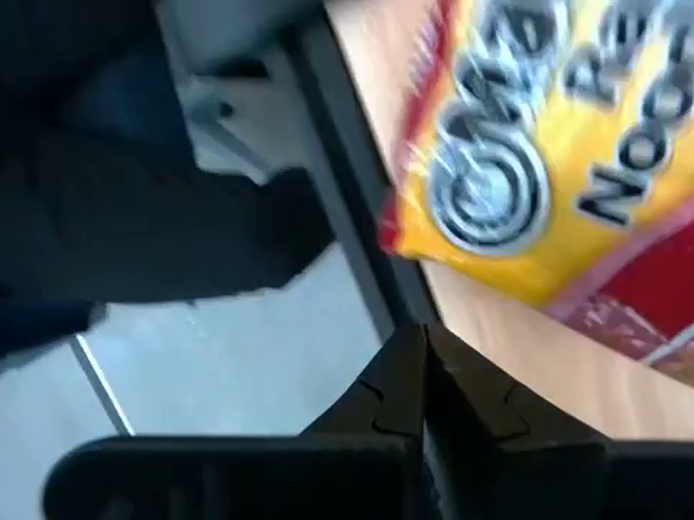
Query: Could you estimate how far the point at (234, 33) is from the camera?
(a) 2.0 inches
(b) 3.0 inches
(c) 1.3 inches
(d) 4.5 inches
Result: (d)
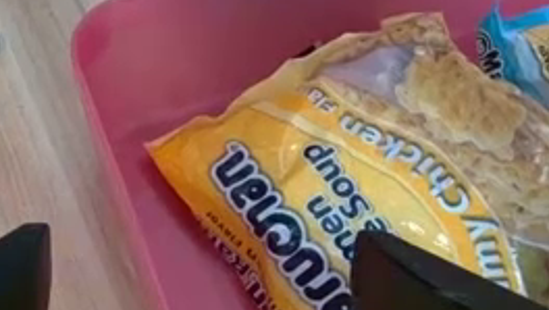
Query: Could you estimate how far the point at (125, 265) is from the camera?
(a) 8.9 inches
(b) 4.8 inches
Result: (a)
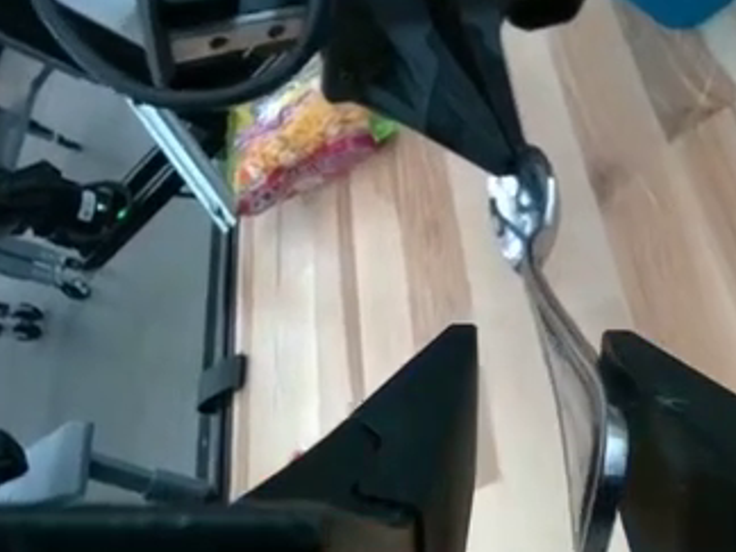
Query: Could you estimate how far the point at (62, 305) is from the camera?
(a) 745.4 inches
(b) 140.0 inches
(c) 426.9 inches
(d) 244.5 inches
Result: (b)
